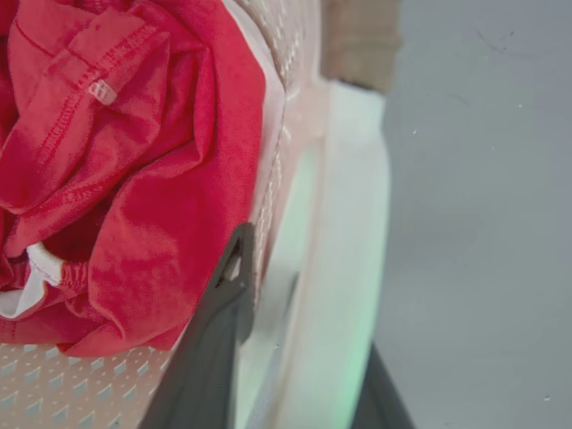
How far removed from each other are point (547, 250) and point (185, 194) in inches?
8.53

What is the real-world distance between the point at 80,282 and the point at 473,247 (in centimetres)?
22.2

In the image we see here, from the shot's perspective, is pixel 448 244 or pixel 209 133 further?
pixel 448 244

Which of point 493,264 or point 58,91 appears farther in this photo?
point 493,264

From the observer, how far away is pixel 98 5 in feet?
0.501

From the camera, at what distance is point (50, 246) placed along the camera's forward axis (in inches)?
6.79

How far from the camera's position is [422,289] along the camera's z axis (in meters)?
0.236

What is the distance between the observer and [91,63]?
5.61 inches

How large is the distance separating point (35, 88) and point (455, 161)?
21.9cm

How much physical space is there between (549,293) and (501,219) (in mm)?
58

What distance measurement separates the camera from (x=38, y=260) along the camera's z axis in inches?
6.71

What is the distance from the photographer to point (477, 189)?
22.4cm

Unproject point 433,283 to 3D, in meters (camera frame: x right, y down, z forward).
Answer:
(0.092, 0.043, 0.235)

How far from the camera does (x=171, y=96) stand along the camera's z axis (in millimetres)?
162

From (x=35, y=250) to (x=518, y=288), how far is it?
27.4 centimetres

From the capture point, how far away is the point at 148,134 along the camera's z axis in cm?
15.9

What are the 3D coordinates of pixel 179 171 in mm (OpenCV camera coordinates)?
(-49, -20, 167)

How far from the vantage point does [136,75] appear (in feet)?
0.504

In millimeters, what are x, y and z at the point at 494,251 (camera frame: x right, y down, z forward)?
(127, 22, 231)

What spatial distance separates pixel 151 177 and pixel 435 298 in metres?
0.186

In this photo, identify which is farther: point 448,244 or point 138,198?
point 448,244
